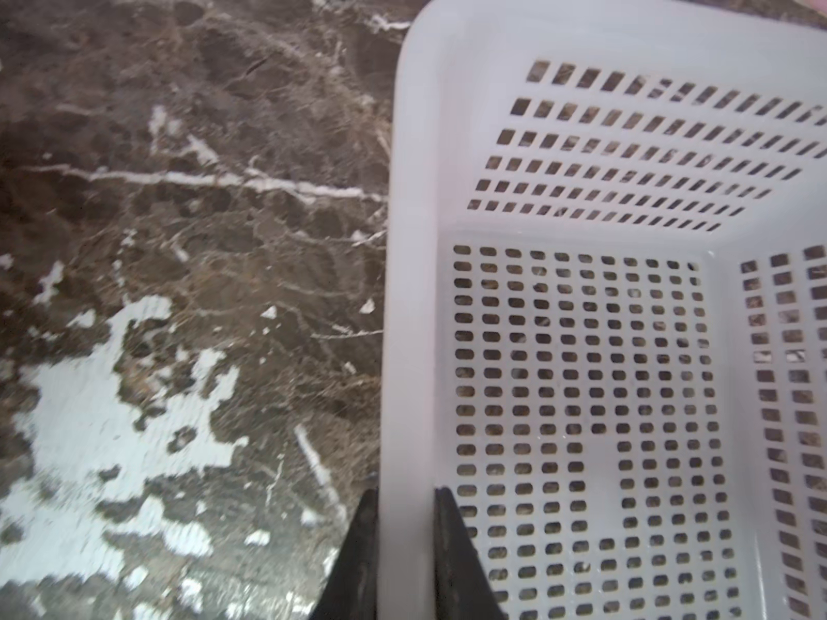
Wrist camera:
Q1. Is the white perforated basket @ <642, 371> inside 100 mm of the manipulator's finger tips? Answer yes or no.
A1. no

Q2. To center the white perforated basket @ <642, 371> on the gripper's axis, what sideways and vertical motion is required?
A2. right 150 mm and down 41 mm

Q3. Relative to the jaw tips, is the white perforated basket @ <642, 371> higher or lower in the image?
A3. higher

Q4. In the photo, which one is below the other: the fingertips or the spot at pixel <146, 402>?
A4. the fingertips

